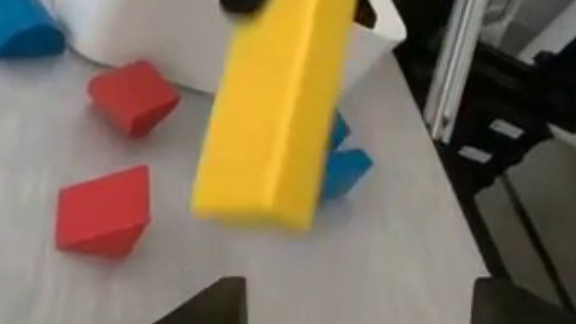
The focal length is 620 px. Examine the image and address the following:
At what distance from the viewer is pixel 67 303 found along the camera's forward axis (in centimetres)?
23.6

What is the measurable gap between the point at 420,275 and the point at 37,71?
24.2 cm

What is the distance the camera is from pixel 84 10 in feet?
1.03

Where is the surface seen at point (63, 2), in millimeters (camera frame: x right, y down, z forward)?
(-116, -82, 323)

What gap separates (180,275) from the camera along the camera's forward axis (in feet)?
0.90

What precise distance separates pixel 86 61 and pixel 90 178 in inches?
3.14

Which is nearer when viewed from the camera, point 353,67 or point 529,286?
point 353,67

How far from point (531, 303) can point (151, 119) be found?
24.8 cm

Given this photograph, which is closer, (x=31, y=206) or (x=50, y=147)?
(x=31, y=206)

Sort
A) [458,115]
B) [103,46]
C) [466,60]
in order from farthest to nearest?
[458,115] → [466,60] → [103,46]

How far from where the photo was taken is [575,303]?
205.3cm

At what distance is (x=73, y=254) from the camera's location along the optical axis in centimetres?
25.2

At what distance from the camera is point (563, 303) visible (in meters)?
2.01

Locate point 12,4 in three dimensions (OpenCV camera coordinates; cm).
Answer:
(-13.2, -7.5, 29.9)

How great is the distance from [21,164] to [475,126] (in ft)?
1.58

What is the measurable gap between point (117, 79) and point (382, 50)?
0.15 meters

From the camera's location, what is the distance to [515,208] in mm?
2270

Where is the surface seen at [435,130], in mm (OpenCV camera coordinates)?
(119, -25, 501)

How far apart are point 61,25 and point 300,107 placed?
23.5 centimetres

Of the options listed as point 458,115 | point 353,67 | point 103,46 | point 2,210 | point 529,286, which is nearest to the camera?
point 2,210

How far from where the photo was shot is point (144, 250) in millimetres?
272

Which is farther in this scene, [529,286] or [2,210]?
[529,286]

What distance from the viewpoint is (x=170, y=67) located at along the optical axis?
346 mm
